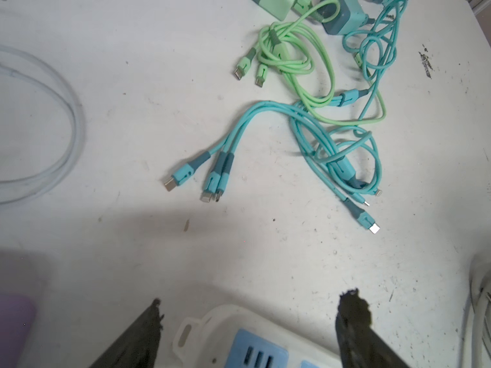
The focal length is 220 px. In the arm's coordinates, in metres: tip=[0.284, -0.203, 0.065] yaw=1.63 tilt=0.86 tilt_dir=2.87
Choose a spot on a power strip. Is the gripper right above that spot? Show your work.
Power strip: at (236, 351)
Spot straight below the gripper: (213, 301)
Error right in the picture: about 0.006 m
Error up in the picture: about -0.019 m
Picture right, in the arm's axes = (cos(yaw), sin(yaw)) = (cos(1.63), sin(1.63)) = (-0.059, 0.998)
Picture up, in the arm's axes = (-sin(yaw), cos(yaw)) = (-0.998, -0.059)
Move = error right * picture right + error up * picture up = 0.006 * (-0.059, 0.998) + (-0.019) * (-0.998, -0.059) = (0.019, 0.007) m
Target = tip + move = (0.284, -0.203) + (0.019, 0.007) = (0.303, -0.196) m
Distance to move = sqrt(0.019^2 + 0.007^2) = 0.02025 m
Lined up (within 0.02 m)? 0.02025 >= 0.02, so no
